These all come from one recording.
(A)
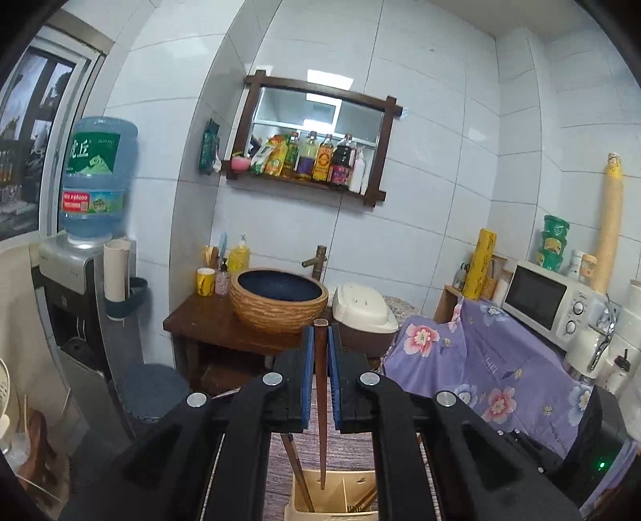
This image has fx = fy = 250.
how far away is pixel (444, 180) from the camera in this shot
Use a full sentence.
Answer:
As far as I can tell, pixel (444, 180) is 112.1 centimetres from the camera.
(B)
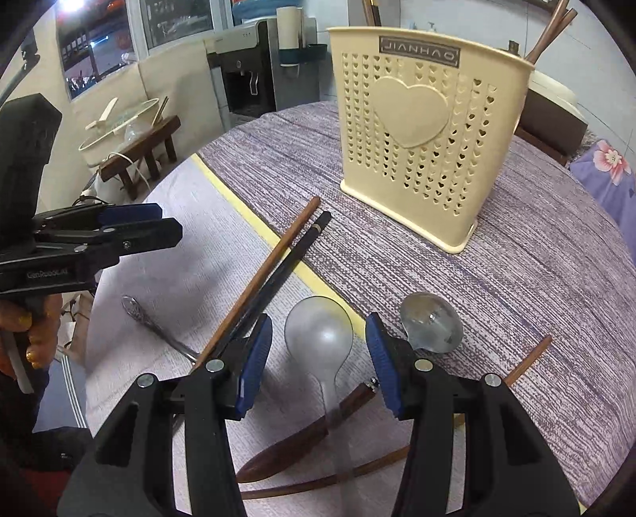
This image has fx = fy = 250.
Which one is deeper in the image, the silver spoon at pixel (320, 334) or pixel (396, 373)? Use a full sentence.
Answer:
Between pixel (396, 373) and the silver spoon at pixel (320, 334), the more distant from the lens is the silver spoon at pixel (320, 334).
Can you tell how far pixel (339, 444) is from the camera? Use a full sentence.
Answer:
Pixel (339, 444) has a depth from the camera of 10.4 centimetres.
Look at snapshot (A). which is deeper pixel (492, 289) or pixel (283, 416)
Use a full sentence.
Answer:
Comparing pixel (283, 416) and pixel (492, 289), the more distant object is pixel (492, 289).
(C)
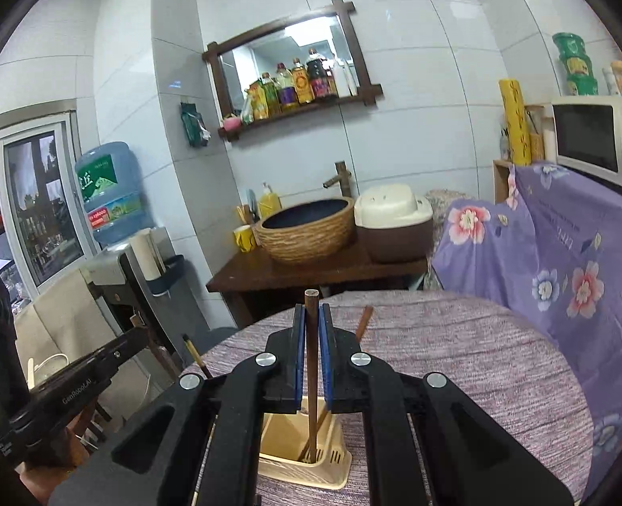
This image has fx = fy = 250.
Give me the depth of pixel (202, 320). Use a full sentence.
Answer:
The camera depth at pixel (202, 320) is 106.1 centimetres.
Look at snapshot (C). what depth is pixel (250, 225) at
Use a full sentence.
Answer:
The picture puts pixel (250, 225) at a depth of 113.8 centimetres.
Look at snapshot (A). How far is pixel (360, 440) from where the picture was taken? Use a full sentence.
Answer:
Pixel (360, 440) is at a depth of 45.3 centimetres.
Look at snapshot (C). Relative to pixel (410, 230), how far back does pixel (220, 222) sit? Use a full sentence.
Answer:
With pixel (410, 230) set to zero depth, pixel (220, 222) sits at 42.4 centimetres.
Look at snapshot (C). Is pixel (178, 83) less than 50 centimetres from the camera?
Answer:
No
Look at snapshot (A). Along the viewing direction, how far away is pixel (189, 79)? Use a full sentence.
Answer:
The distance between the lens and pixel (189, 79) is 56.8 centimetres.
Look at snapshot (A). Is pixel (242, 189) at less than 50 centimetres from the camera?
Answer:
No
